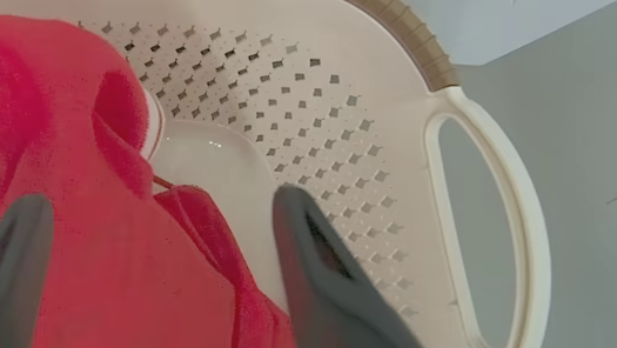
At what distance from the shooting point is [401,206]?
0.845ft

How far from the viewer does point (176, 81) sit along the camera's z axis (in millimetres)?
285

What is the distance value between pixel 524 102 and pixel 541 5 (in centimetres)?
12.0

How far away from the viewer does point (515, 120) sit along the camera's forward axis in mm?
437

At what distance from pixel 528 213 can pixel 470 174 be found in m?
0.21

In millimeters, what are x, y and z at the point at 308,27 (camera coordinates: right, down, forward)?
(0, -63, 249)

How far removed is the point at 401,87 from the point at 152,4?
0.11 metres

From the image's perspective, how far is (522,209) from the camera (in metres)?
0.21

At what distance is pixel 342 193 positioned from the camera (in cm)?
28.4

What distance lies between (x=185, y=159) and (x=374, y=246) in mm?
113

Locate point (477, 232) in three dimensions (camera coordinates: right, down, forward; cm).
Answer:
(10.5, 3.6, 40.8)

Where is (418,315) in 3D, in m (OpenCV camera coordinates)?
(0.041, 0.055, 0.249)

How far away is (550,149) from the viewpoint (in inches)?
17.61

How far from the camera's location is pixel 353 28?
0.24 metres

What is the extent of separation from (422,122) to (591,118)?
28.1cm

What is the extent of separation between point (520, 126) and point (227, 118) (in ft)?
0.73

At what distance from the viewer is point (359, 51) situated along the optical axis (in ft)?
0.81

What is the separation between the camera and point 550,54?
1.529ft
